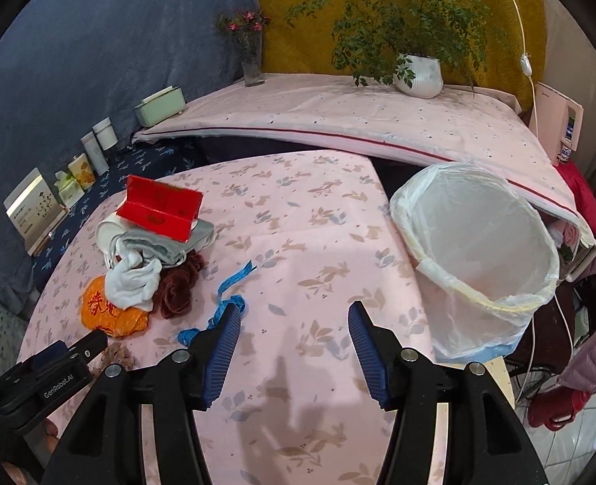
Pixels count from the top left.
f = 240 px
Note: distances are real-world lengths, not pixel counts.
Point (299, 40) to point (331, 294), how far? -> 1.158 metres
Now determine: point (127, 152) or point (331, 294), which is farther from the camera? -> Point (127, 152)
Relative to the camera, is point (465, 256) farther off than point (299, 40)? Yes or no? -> No
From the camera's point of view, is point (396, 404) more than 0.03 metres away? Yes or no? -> Yes
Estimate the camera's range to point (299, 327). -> 0.204 metres
